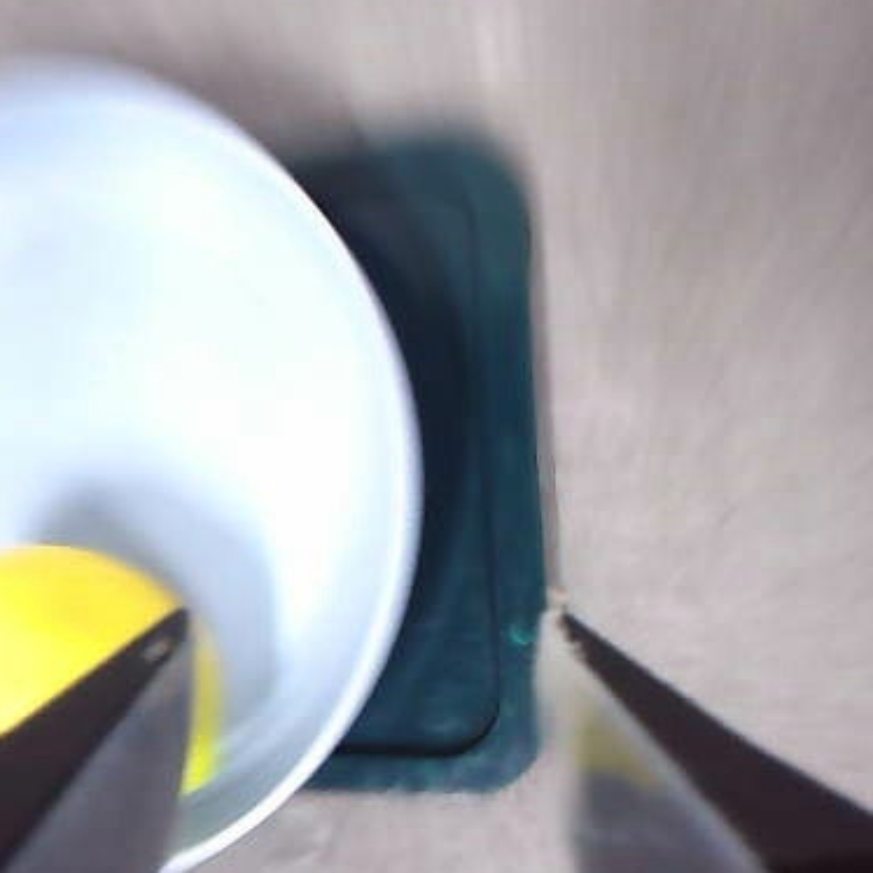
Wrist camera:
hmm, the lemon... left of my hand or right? Left.
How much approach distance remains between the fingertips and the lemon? 9.2 cm.
